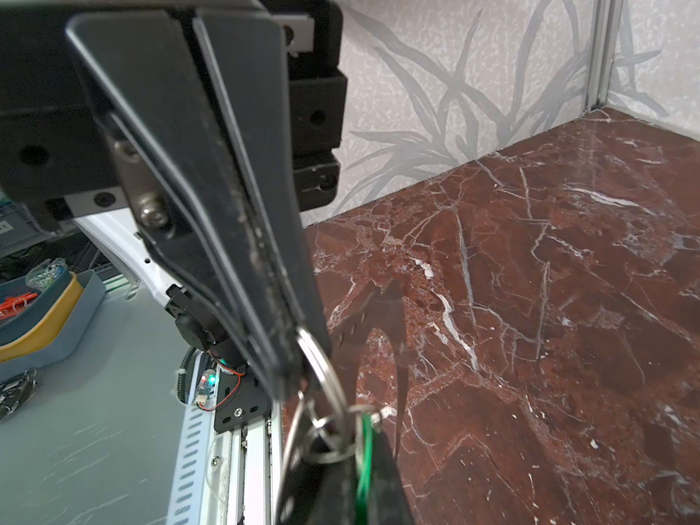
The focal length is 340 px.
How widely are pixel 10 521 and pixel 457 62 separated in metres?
0.909

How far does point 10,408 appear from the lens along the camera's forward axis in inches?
22.03

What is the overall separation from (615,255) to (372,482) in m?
0.487

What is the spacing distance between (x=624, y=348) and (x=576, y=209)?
222 millimetres

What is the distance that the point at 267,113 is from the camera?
0.076 metres

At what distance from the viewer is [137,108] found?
0.218ft

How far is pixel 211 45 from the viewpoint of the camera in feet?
0.254

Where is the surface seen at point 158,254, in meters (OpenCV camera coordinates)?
(-0.055, -0.002, 0.100)

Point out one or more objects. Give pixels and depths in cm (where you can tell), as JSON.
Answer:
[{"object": "keys", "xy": [362, 449], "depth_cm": 7.9}, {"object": "split ring", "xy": [322, 370]}]

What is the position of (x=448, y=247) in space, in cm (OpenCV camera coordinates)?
(15.1, -2.2, 52.8)

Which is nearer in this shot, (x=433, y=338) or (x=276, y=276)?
(x=276, y=276)

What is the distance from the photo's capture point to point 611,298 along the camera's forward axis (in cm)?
39.3

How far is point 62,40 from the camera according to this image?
2.89 inches

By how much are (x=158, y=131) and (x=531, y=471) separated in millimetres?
367

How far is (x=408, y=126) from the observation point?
27.18 inches

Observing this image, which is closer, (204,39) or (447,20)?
(204,39)

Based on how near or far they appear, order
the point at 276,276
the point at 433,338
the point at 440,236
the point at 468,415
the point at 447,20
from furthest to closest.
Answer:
1. the point at 447,20
2. the point at 440,236
3. the point at 433,338
4. the point at 468,415
5. the point at 276,276

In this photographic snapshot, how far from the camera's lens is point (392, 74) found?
2.059 ft
